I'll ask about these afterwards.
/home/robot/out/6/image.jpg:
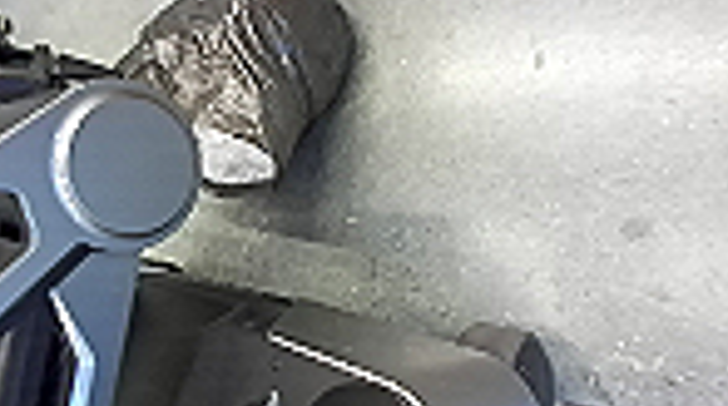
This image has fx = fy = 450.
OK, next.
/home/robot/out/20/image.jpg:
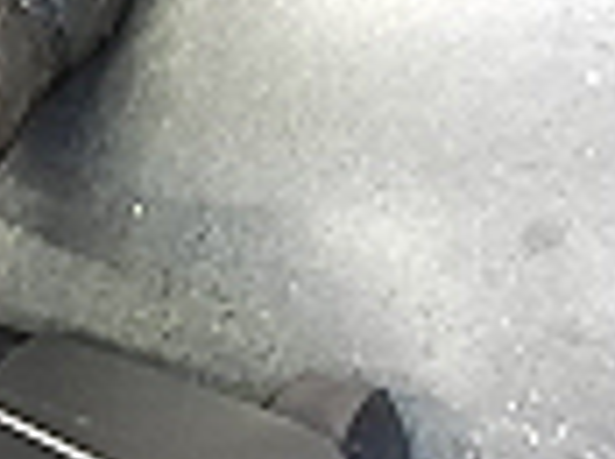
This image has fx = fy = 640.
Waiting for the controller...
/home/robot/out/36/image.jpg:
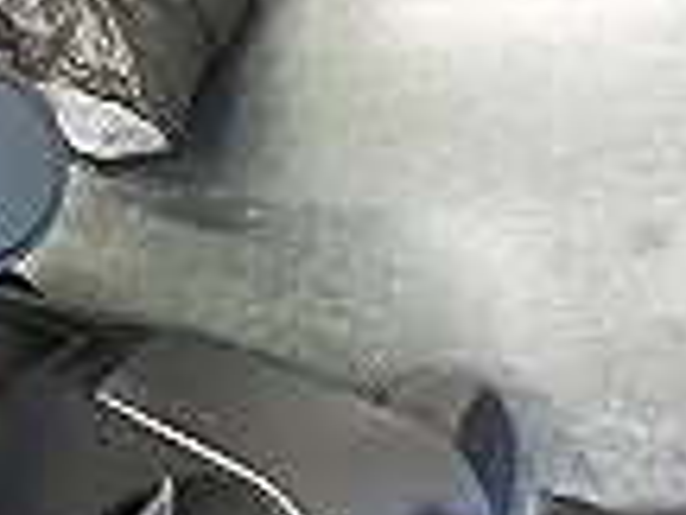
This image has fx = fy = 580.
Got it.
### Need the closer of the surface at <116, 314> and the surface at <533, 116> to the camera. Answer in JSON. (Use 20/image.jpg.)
{"result": "surface at <533, 116>"}

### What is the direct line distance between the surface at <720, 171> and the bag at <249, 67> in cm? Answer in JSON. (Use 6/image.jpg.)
{"result_cm": 50.1}

